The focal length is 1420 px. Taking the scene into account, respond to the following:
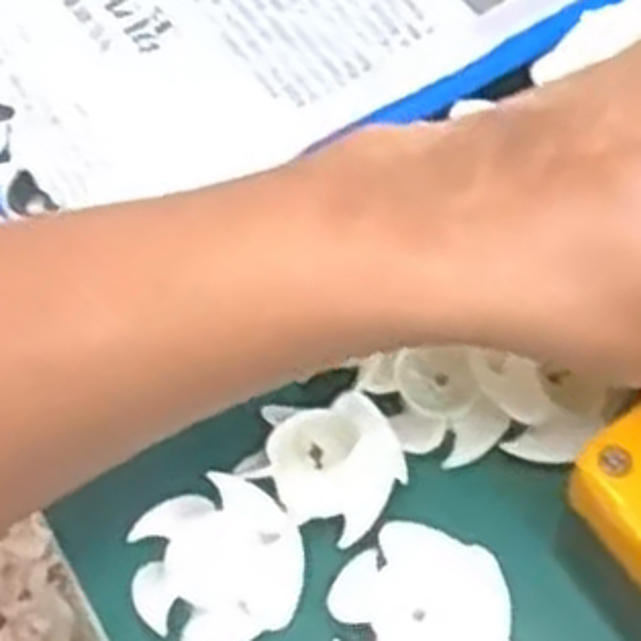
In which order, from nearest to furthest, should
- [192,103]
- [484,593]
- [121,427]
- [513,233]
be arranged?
[513,233] < [121,427] < [484,593] < [192,103]

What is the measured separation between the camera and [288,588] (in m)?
0.381

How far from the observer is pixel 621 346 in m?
0.305

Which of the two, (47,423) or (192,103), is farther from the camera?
(192,103)

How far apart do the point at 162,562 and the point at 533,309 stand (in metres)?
0.140

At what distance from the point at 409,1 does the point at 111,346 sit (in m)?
0.204

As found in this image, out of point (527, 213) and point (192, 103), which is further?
point (192, 103)

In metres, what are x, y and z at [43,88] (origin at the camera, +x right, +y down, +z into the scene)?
(-0.086, -0.072, 0.442)

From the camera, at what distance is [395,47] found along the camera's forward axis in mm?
444

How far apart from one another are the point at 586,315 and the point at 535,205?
0.026m

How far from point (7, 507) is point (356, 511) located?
0.302 feet

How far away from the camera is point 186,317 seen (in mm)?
292

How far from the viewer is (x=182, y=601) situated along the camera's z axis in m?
0.380

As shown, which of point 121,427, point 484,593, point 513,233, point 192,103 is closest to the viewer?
point 513,233

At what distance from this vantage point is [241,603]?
0.379 metres

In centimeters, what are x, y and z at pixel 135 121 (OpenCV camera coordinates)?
(-5.7, -6.1, 43.8)

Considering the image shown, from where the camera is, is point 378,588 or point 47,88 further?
point 47,88

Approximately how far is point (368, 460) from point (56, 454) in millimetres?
92

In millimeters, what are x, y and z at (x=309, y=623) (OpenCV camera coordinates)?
(-3, 78, 379)

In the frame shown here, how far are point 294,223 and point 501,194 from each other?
1.69 inches

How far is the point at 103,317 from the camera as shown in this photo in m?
0.293

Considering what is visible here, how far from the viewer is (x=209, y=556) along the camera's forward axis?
38.3 cm

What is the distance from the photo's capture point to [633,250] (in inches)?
11.41
